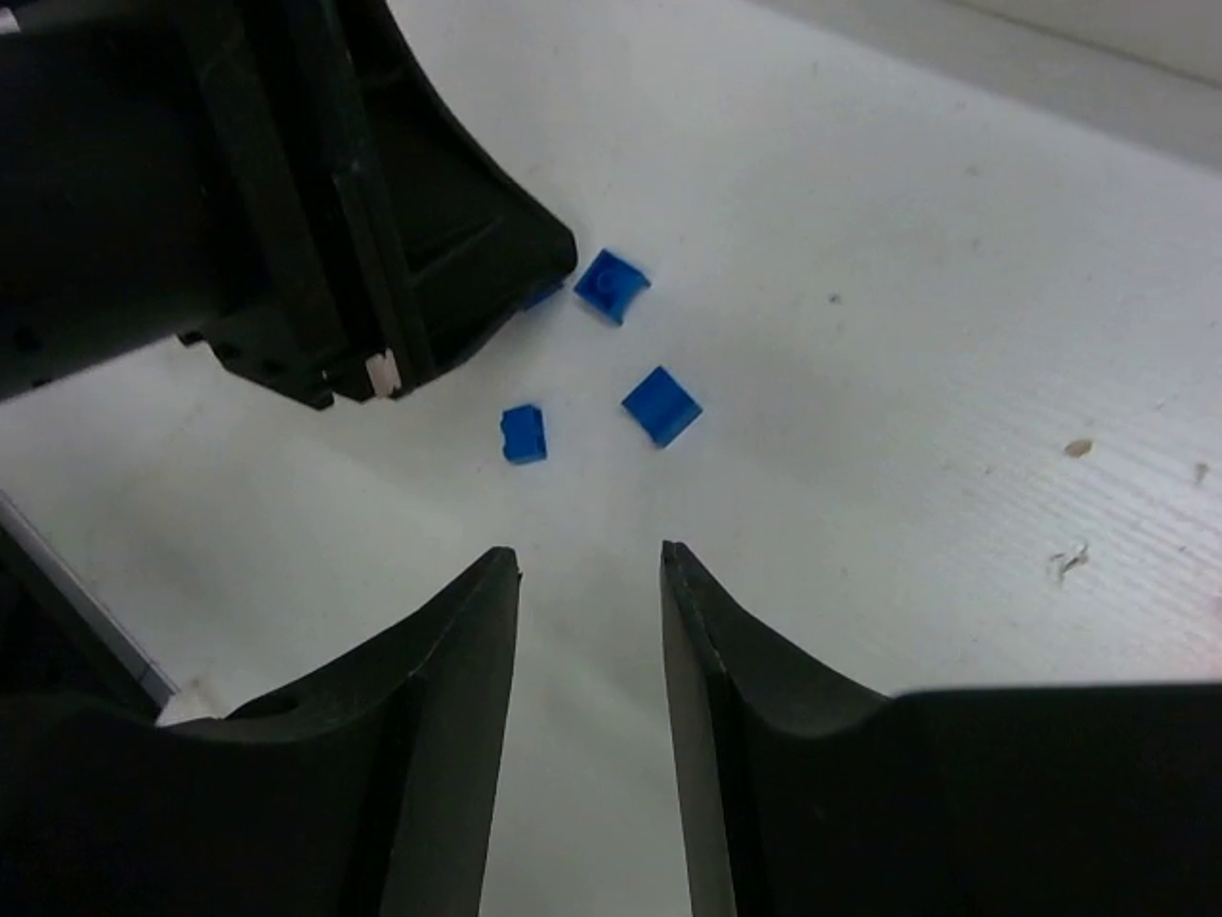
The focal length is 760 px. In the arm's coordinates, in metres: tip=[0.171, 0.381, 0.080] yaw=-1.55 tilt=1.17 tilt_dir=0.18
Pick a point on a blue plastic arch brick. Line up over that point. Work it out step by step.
Blue plastic arch brick: at (520, 421)
Going straight down, the gripper lands at: (675, 591)
Offset right in the picture ≈ -0.044 m
Offset up in the picture ≈ 0.052 m
Picture right, in the arm's axes = (cos(yaw), sin(yaw)) = (cos(-1.55), sin(-1.55)) = (0.021, -1.000)
Picture up, in the arm's axes = (-sin(yaw), cos(yaw)) = (1.000, 0.021)
Move = offset right × picture right + offset up × picture up = -0.044 × (0.021, -1.000) + 0.052 × (1.000, 0.021) = (0.051, 0.045) m
New position = tip + move = (0.171, 0.381) + (0.051, 0.045) = (0.222, 0.426) m
Length of the move = √(0.051² + 0.045²) = 0.068 m
Lined up before the move (within 0.02 m)? 0.068 ≥ 0.02, so no
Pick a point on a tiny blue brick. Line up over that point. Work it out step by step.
Tiny blue brick: at (659, 405)
Going straight down, the gripper lands at: (675, 591)
Offset right in the picture ≈ 0.000 m
Offset up in the picture ≈ 0.050 m
Picture right, in the arm's axes = (cos(yaw), sin(yaw)) = (cos(-1.55), sin(-1.55)) = (0.021, -1.000)
Picture up, in the arm's axes = (-sin(yaw), cos(yaw)) = (1.000, 0.021)
Move = offset right × picture right + offset up × picture up = 0.000 × (0.021, -1.000) + 0.050 × (1.000, 0.021) = (0.050, 0.001) m
New position = tip + move = (0.171, 0.381) + (0.050, 0.001) = (0.221, 0.382) m
Length of the move = √(0.050² + 0.001²) = 0.050 m
Lined up before the move (within 0.02 m)? 0.050 ≥ 0.02, so no
